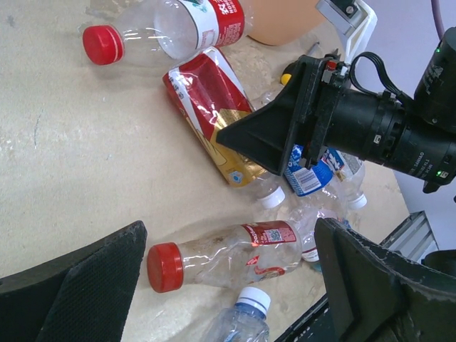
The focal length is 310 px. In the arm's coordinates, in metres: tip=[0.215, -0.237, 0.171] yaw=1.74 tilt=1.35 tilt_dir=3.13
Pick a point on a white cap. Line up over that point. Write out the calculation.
White cap: at (254, 297)
Going straight down, the gripper lands at: (121, 264)
Gap right in the picture ≈ 0.124 m
Gap up in the picture ≈ -0.022 m
Picture right, in the arm's axes = (cos(yaw), sin(yaw)) = (cos(1.74), sin(1.74)) = (-0.168, 0.986)
Picture up, in the arm's axes = (-sin(yaw), cos(yaw)) = (-0.986, -0.168)
Move = gap right × picture right + gap up × picture up = 0.124 × (-0.168, 0.986) + (-0.022) × (-0.986, -0.168) = (0.001, 0.126) m
Goal = tip + move = (0.215, -0.237) + (0.001, 0.126) = (0.216, -0.111) m
Distance to move = √(0.001² + 0.126²) = 0.126 m
Lined up before the move (within 0.02 m)? 0.126 ≥ 0.02, so no
